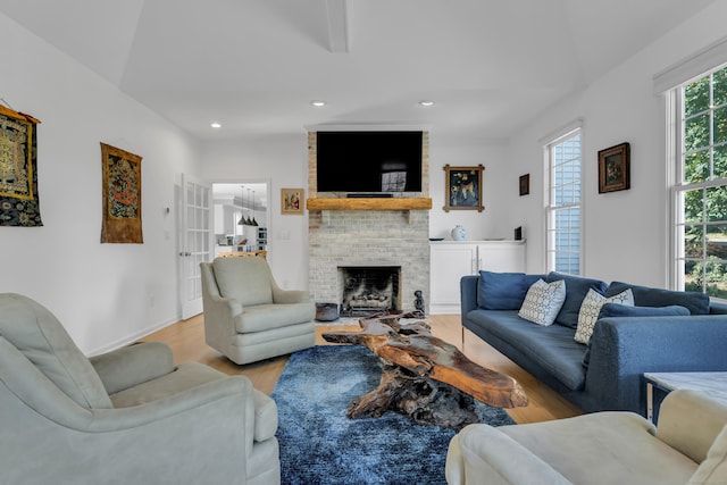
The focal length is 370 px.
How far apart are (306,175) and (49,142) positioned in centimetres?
306

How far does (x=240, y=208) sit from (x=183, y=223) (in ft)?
26.5

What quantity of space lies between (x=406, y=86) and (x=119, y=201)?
3.07 m

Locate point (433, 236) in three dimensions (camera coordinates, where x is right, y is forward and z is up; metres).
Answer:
(1.06, 5.56, 0.09)

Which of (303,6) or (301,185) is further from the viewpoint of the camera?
(301,185)

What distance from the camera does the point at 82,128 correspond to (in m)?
3.19

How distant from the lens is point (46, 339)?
104 cm

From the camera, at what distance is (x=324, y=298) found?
16.3 ft

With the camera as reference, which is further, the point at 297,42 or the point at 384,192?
the point at 384,192

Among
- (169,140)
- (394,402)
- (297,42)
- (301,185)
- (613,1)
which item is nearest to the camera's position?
(394,402)

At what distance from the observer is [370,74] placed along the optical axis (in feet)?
12.0

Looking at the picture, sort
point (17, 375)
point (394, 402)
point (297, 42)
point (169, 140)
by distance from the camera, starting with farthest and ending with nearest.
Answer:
point (169, 140), point (297, 42), point (394, 402), point (17, 375)

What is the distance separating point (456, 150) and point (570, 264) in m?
2.36

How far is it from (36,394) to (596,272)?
4.04m

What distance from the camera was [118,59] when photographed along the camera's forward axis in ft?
11.2

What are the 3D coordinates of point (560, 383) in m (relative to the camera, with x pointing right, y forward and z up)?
(1.11, 2.06, -0.79)

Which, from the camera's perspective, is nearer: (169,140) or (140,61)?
(140,61)

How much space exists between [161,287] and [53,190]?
1.80m

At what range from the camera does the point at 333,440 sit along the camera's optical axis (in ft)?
6.17

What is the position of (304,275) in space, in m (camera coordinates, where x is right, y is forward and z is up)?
(-0.88, 5.50, -0.49)

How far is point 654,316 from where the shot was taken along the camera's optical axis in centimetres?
181

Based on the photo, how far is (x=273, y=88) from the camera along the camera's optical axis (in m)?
3.66

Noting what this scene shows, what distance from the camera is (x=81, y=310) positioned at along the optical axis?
3.14m
